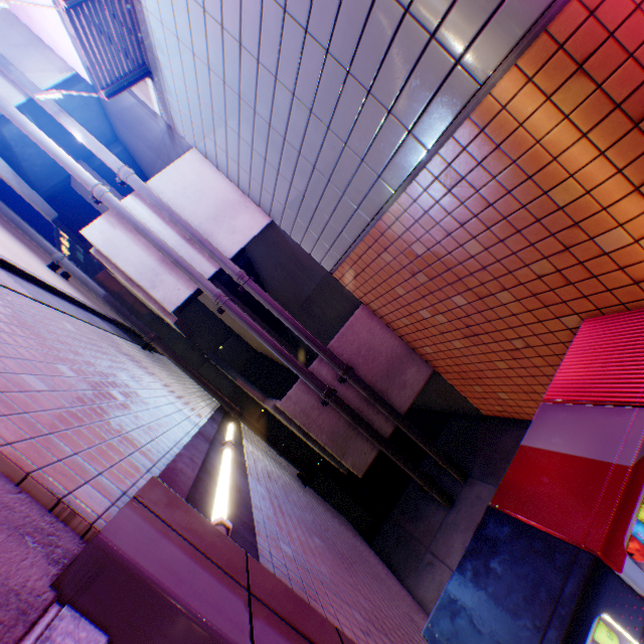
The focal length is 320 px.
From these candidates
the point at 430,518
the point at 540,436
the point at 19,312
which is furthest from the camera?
the point at 430,518

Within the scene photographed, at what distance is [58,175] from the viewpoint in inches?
324

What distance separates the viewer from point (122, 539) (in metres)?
0.96

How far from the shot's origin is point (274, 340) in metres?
5.69

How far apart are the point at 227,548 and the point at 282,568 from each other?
0.88 meters

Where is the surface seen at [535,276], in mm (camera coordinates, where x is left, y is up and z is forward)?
(-2332, 499, 3512)

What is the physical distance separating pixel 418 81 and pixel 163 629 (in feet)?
12.3

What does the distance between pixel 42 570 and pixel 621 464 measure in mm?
3127

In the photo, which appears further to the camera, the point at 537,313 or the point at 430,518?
the point at 430,518

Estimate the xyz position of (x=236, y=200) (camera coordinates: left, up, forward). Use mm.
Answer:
(1705, 2431, 6457)

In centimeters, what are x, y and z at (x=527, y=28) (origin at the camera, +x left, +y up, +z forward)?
(-145, 207, 227)

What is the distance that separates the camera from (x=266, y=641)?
1.06 m

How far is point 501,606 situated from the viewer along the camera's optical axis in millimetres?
2164

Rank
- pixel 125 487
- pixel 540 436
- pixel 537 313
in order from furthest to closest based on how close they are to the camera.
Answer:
pixel 537 313, pixel 540 436, pixel 125 487

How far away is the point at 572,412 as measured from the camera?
2801 millimetres

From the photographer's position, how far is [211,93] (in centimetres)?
479

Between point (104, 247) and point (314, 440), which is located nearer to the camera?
point (104, 247)

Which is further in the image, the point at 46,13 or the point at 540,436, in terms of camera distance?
the point at 46,13

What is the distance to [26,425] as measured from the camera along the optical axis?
133 centimetres

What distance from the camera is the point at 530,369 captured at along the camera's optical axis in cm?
477

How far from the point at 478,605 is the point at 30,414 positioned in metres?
3.01

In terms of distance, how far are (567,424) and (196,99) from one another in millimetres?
6494

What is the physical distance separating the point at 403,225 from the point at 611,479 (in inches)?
128
